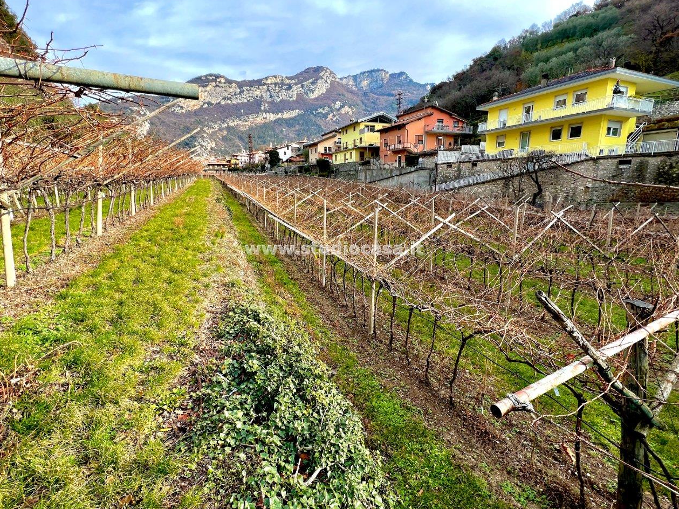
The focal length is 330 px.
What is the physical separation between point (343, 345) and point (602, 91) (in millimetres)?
27304

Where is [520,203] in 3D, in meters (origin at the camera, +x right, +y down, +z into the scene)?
(12.19, -3.50, 22.17)

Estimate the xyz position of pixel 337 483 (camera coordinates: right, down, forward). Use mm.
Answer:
(-29, 2381, 3435)

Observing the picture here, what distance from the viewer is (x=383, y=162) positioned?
43.9m

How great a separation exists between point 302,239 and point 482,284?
8485mm

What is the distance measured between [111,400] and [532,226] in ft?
39.8

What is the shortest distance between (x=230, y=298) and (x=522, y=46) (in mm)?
70127

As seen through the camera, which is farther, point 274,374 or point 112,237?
point 112,237

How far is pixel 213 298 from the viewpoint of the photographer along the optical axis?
7.58 m

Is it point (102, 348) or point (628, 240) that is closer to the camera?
point (102, 348)

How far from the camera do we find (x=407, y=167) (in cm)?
3352

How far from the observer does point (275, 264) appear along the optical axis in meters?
12.9

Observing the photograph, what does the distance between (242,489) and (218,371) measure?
1992 millimetres

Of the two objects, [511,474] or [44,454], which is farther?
[511,474]

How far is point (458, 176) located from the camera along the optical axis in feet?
90.7

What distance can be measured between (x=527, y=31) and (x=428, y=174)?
192 feet

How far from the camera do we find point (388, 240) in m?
15.1

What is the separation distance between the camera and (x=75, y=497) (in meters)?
2.96

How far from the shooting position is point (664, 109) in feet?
91.4

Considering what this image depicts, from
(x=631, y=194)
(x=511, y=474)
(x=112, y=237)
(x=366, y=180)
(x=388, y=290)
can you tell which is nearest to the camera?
(x=511, y=474)

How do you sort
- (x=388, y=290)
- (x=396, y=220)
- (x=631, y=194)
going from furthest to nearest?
(x=631, y=194)
(x=396, y=220)
(x=388, y=290)

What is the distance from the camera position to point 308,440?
3.92 m

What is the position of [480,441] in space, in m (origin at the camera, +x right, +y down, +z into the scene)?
(2.07, 2.77, 4.92)
